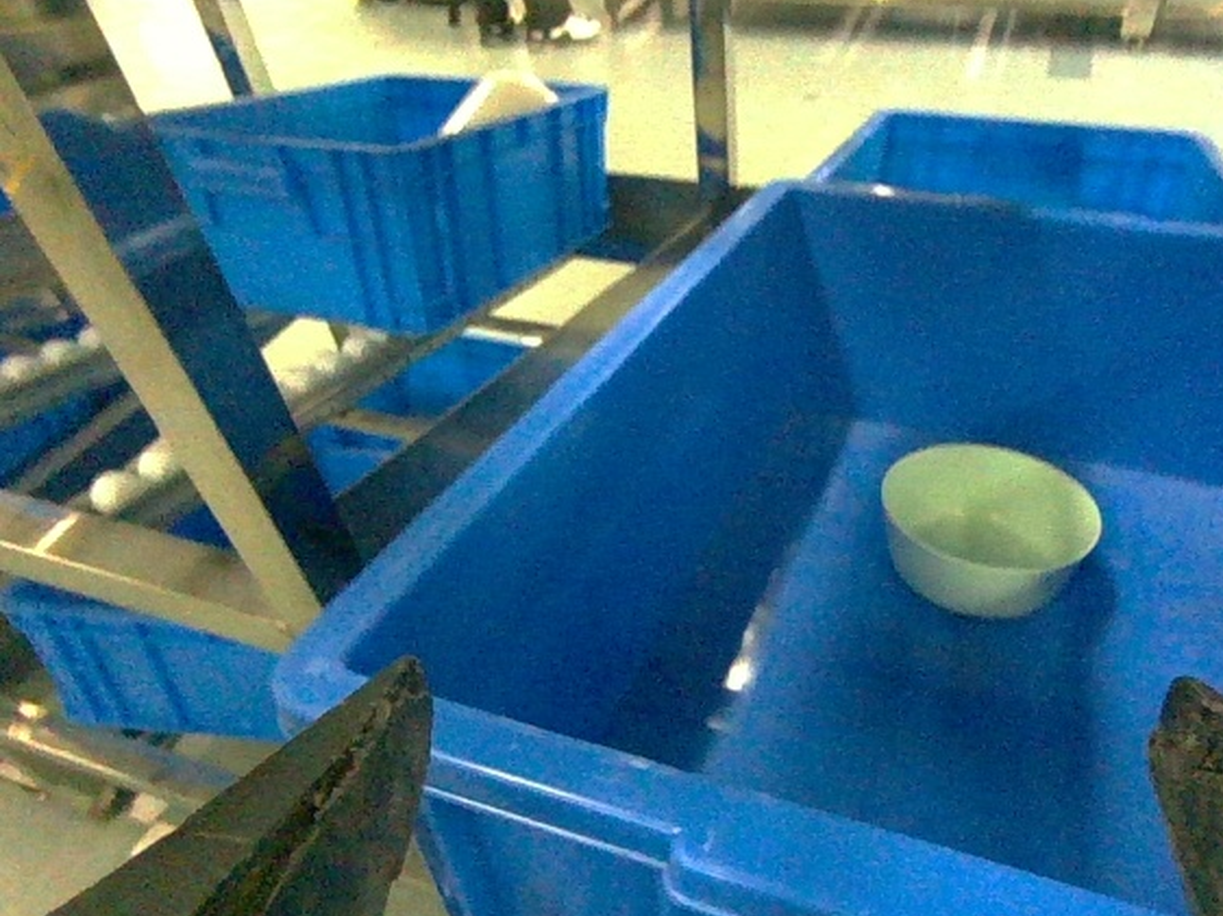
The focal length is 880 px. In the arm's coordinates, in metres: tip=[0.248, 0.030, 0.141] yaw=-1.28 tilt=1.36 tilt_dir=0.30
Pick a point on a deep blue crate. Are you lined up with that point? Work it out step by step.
Deep blue crate: pixel (719, 869)
Going straight down, the gripper lands: below the image
Gap right in the image ≈ -0.013 m
Gap up in the image ≈ 0.020 m
Image right, in the arm's axes = (cos(yaw), sin(yaw)) = (cos(-1.28), sin(-1.28)) = (0.287, -0.958)
Image up, in the arm's axes = (-sin(yaw), cos(yaw)) = (0.958, 0.287)
Move = gap right × image right + gap up × image up = -0.013 × (0.287, -0.958) + 0.020 × (0.958, 0.287) = (0.015, 0.018) m
Target = tip + move = (0.248, 0.030) + (0.015, 0.018) = (0.263, 0.048) m
Length of the move = √(0.015² + 0.018²) = 0.023 m
Lined up (within 0.02 m)? 0.023 ≥ 0.02, so no
